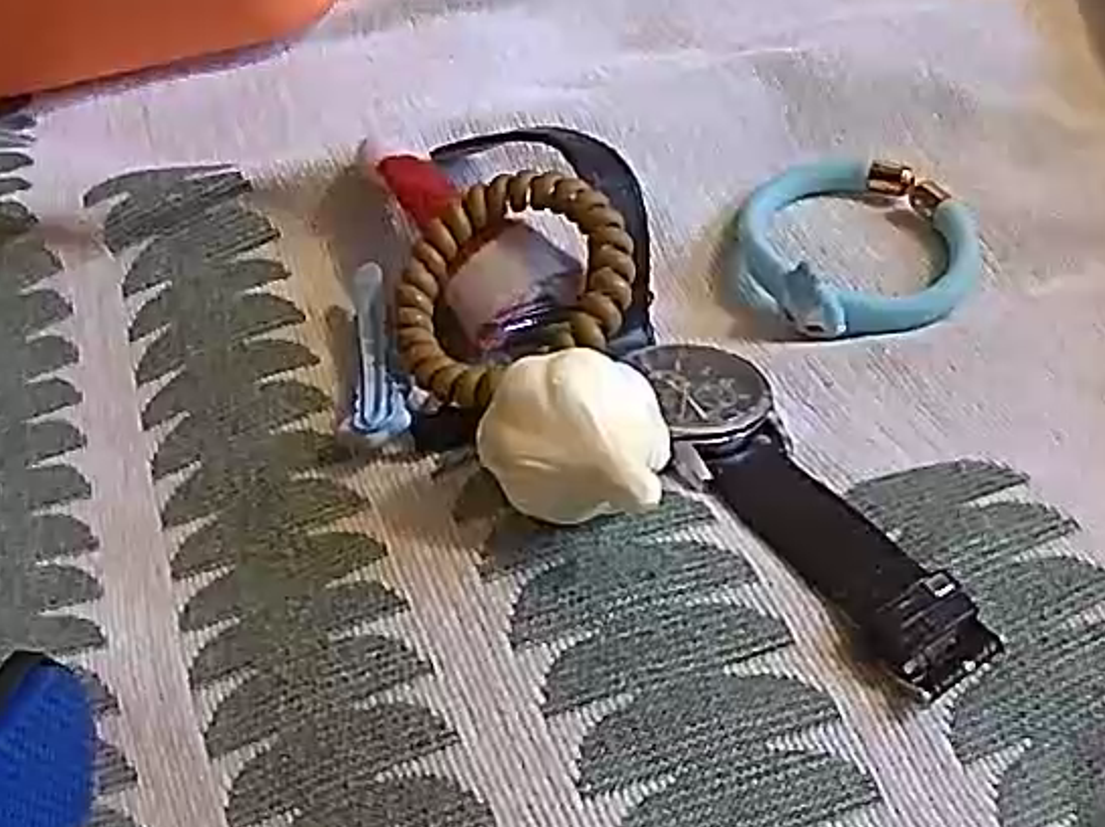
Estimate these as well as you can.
Along the camera's left-right direction, which way would the cream shell-like charm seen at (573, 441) have to move to get closer to the watch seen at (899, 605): right or left?
right
To get the cream shell-like charm sliding away from the watch, which side of it do I hit, left or right, camera view?
right
